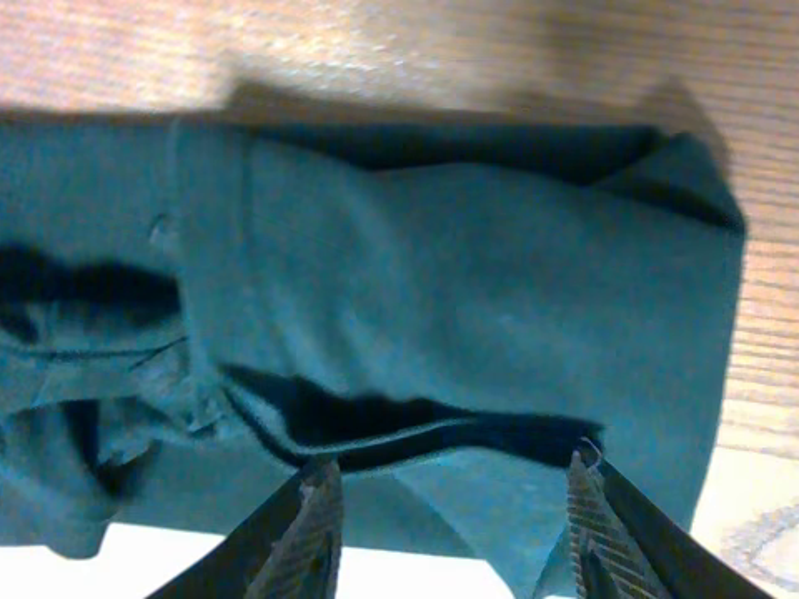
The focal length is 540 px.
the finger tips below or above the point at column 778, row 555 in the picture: above
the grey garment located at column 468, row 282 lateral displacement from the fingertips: right 0.4 cm
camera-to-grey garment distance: 14.9 cm
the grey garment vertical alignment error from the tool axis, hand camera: up 1.3 cm
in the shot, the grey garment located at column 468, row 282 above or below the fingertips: above
